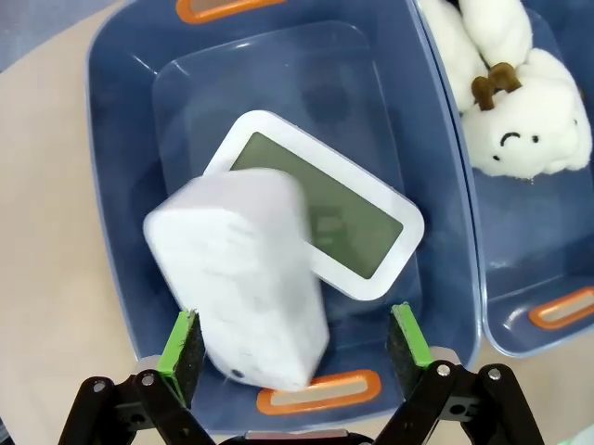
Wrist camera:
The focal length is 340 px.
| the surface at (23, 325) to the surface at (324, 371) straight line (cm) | 34 |
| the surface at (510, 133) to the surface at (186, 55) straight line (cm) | 25 |
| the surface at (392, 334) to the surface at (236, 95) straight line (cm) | 20 |
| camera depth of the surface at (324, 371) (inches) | 9 |
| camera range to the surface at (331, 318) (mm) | 253 |
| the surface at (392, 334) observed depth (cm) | 13 |
